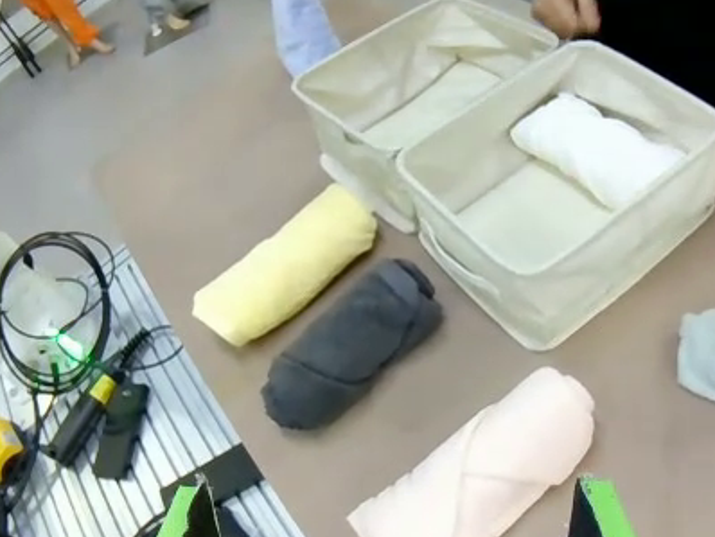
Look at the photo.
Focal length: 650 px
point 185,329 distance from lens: 80.1 centimeters
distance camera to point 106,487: 87.2 centimeters
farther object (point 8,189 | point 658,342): point 8,189
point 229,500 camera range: 79.8 centimeters
